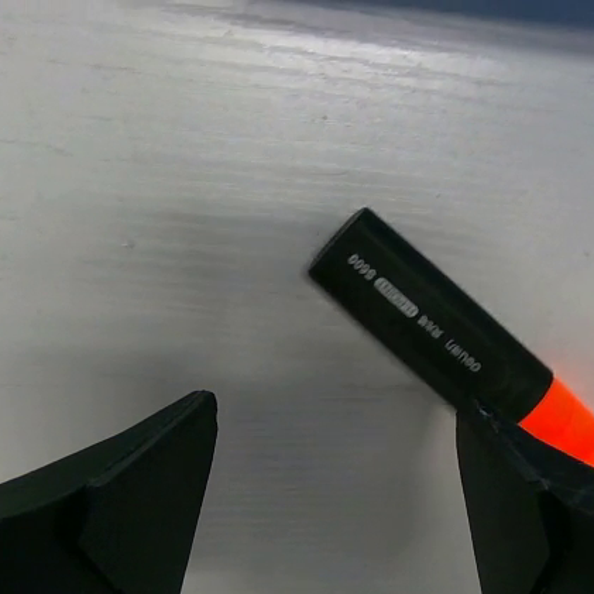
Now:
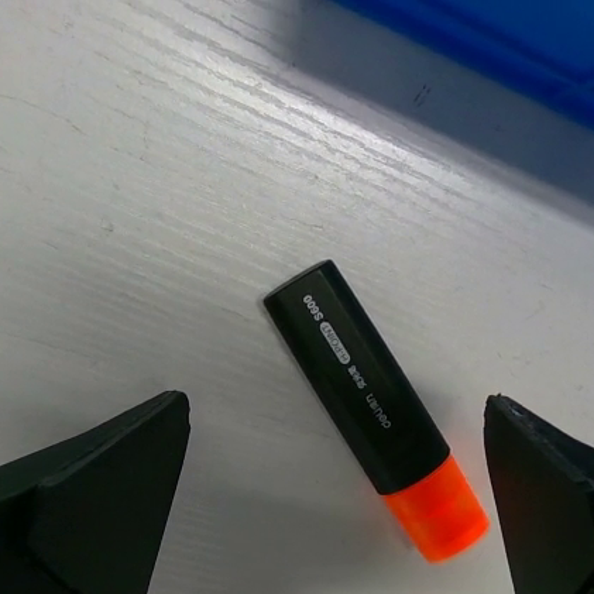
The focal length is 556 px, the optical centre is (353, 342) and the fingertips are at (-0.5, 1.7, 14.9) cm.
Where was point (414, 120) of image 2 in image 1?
[417, 10]
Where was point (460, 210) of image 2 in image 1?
[501, 101]
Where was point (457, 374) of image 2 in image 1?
[543, 288]
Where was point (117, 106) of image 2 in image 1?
[91, 113]
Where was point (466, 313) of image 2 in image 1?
[536, 219]
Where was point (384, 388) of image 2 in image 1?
[465, 331]
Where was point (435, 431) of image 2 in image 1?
[532, 359]
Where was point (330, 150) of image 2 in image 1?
[331, 80]
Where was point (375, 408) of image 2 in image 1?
[458, 354]
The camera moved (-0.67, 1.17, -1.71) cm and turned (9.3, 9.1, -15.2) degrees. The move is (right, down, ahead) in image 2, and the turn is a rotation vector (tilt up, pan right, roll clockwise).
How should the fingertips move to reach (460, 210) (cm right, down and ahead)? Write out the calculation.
In image 1: (501, 101)
Lens distortion: small
Corrected for the turn = (501, 101) rotated by (-9.3, -9.1, 15.2) degrees = (447, 239)
Parallax in y = 239 - 210 = 29 px
Pixels from centre = 239 - 342 = -103 px
Depth = (focal length * move down - pixels from centre * move ahead) / parallax = (556 * 1.17 - (-103) * (-1.71)) / 29 = (650.52 - 176.13) / 29 = 474.39 / 29 = 16.4 cm
Right of the camera = (x - centre x) * depth / focal length = (460 - 353) * 16.4 / 556 = 3.2 cm
Down from the camera = (y - centre y) * depth / focal length = (210 - 342) * 16.4 / 556 = -3.9 cm
Offset = (right, down, depth) - fingertips = (3.2, -3.9, 16.4) - (-0.5, 1.7, 14.9) = (3.7, -5.6, 1.5) cm
Is that point where the fingertips would close? no
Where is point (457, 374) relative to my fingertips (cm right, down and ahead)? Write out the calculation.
In image 1: (543, 288)
Lens distortion: small
Corrected for the turn = (543, 288) rotated by (-9.3, -9.1, 15.2) degrees = (445, 416)
Parallax in y = 416 - 374 = 42 px
Pixels from centre = 416 - 342 = 74 px
Depth = (focal length * move down - pixels from centre * move ahead) / parallax = (556 * 1.17 - 74 * (-1.71)) / 42 = (650.52 - (-126.54)) / 42 = 777.06 / 42 = 18.5 cm
Right of the camera = (x - centre x) * depth / focal length = (457 - 353) * 18.5 / 556 = 3.5 cm
Down from the camera = (y - centre y) * depth / focal length = (374 - 342) * 18.5 / 556 = 1.1 cm
Offset = (right, down, depth) - fingertips = (3.5, 1.1, 18.5) - (-0.5, 1.7, 14.9) = (4.0, -0.6, 3.6) cm
Is that point where the fingertips would close? no
